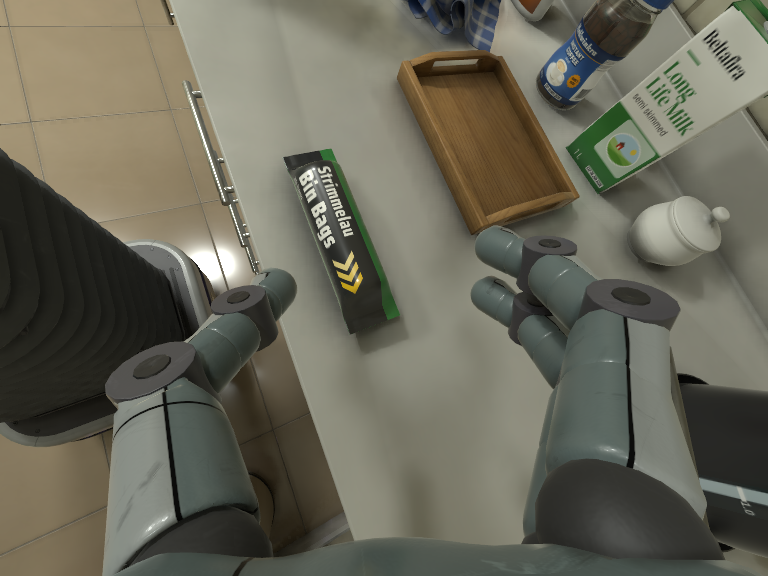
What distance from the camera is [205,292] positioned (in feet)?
3.04

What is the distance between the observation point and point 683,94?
328 mm

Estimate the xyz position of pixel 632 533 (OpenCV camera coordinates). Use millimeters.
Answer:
(27, 27, 32)

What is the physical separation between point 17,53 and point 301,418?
1769 mm

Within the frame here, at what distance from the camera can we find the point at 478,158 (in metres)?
0.39

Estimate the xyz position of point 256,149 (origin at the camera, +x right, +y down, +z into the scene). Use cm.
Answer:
(-13.6, -14.8, 31.7)

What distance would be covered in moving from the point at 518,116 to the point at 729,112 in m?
0.21

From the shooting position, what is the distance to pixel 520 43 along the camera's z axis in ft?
1.63

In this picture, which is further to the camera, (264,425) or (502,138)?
(264,425)

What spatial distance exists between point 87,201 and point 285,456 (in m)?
1.15

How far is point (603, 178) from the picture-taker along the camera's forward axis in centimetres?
42.8

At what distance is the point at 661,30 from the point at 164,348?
2.458 ft

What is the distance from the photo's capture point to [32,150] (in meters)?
1.07

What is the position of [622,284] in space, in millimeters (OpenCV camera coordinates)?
(59, -1, 73)

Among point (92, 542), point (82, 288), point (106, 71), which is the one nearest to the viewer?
point (82, 288)

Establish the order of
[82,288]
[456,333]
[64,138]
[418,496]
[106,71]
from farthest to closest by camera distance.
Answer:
[106,71] > [64,138] > [82,288] > [456,333] > [418,496]

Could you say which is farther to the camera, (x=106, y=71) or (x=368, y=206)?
(x=106, y=71)

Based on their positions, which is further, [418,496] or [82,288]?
[82,288]

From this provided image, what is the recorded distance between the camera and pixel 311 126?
34.3cm

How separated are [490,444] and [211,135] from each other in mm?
1513

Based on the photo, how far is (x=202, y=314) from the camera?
0.84m

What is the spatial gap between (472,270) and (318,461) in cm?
99.5

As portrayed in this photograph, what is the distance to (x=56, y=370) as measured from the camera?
0.45 meters
